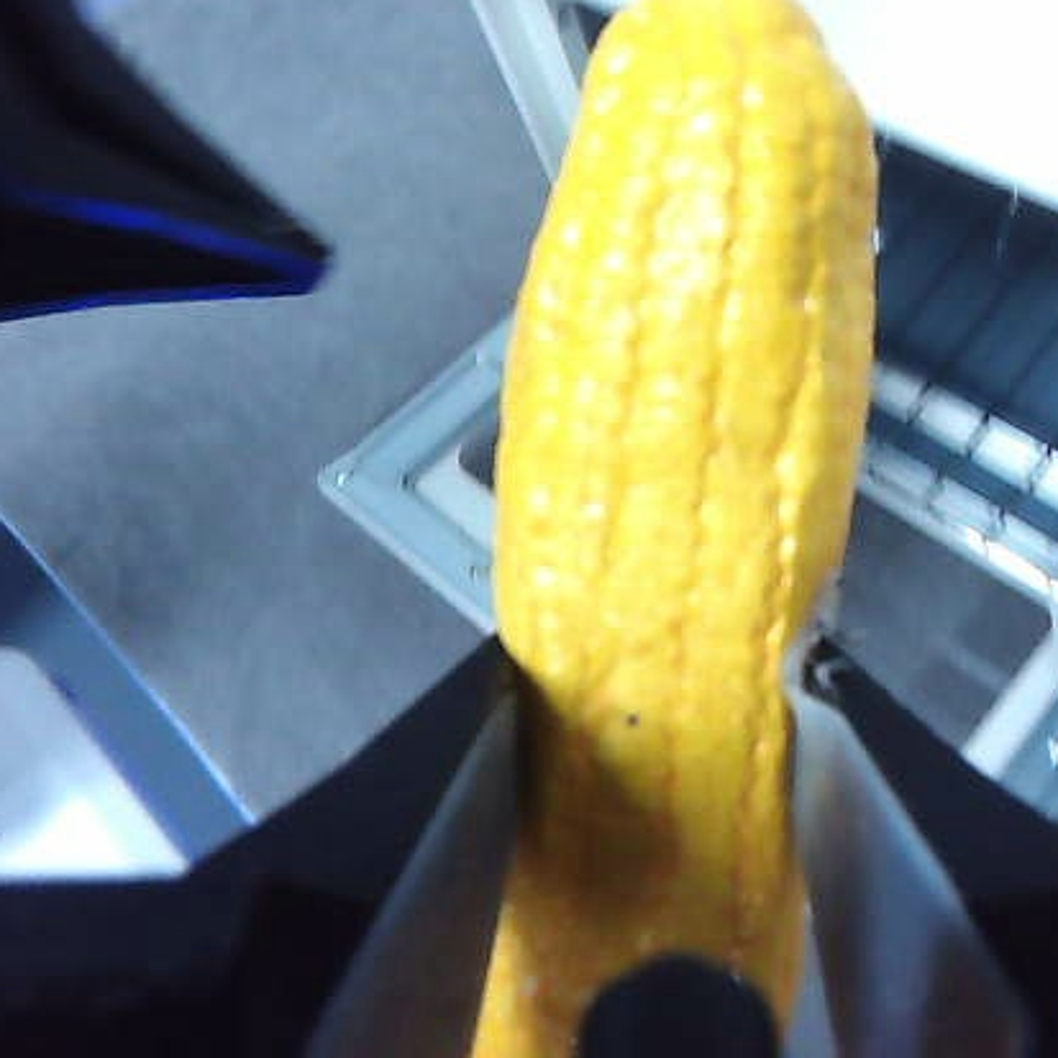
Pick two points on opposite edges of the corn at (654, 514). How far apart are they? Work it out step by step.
Physical size ~ 3.6 cm
Edge pixels: (497, 496), (846, 538)
Apparent size = sqrt((846 - 497)**2 + (538 - 496)**2) = 352 px
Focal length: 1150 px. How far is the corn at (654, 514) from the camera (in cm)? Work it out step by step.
Distance from the camera = focal length * physical size / apparent size = 1150 * 3.6 / 352 = 11.8 cm
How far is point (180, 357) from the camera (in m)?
0.592
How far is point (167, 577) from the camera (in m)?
0.522
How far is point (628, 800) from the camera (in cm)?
11.5
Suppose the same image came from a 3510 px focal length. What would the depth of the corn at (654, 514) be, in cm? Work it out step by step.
Distance from the camera = focal length * physical size / apparent size = 3510 * 3.6 / 352 = 35.9 cm
